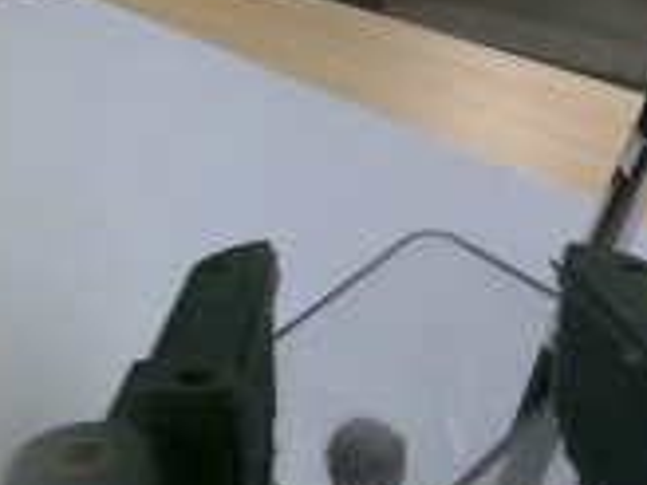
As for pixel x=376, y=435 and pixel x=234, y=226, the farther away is pixel x=234, y=226.
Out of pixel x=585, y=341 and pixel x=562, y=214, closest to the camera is pixel x=585, y=341.
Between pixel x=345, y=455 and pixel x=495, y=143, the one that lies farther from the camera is pixel x=495, y=143.
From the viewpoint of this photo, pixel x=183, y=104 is 418 mm away.
